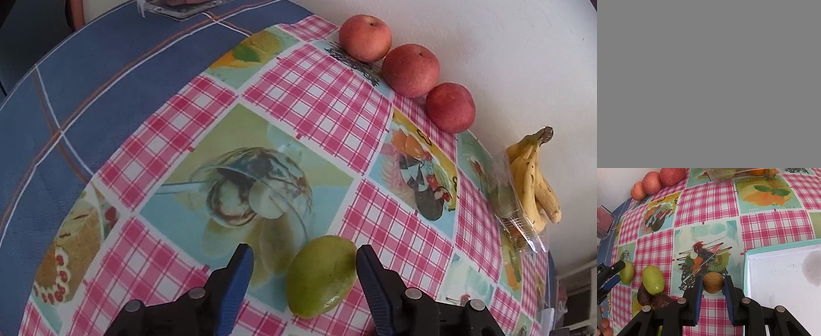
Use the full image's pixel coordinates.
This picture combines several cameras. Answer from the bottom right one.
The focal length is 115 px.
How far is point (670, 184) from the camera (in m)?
0.270
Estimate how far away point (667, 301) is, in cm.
14.7
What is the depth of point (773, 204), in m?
0.160
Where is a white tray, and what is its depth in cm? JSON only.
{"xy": [786, 286], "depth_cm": 12.1}
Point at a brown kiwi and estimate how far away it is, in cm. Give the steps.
Location: (713, 284)
Edges: (713, 271), (713, 293)
Apparent size = 293 - 271 = 22 px
Physical size ≈ 2.5 cm
Depth = focal length * physical size / apparent size = 115 * 2.5 / 22 = 13.1 cm
